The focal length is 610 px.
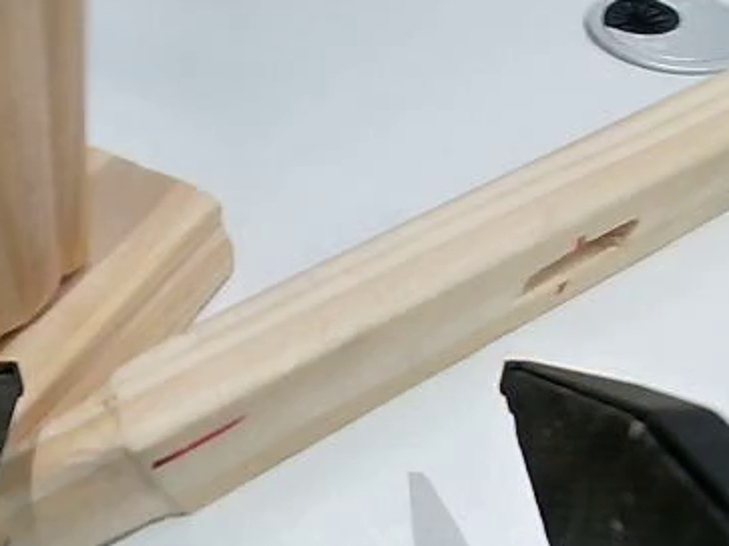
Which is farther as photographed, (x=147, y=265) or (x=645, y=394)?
(x=147, y=265)

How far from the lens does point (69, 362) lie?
0.392 feet

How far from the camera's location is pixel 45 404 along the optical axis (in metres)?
0.114

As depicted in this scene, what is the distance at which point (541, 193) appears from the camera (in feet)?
0.498

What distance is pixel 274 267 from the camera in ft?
0.570

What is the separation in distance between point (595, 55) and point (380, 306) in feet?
0.577

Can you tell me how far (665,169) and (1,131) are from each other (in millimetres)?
145

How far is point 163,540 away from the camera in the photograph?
119 millimetres

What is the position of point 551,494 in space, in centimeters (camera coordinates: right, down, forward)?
(2.6, 3.2, 8.9)

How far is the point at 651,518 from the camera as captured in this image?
0.225 ft

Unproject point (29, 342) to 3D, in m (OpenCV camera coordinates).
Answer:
(-0.072, 0.015, 0.121)

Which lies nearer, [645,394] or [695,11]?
[645,394]

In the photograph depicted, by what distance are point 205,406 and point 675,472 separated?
7.4 centimetres

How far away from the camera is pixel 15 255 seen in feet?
0.362

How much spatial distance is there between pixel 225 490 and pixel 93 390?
0.121 ft

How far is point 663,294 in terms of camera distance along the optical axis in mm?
178

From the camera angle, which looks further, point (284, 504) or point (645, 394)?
point (284, 504)

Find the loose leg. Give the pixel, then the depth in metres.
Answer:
(484, 284), 0.141 metres
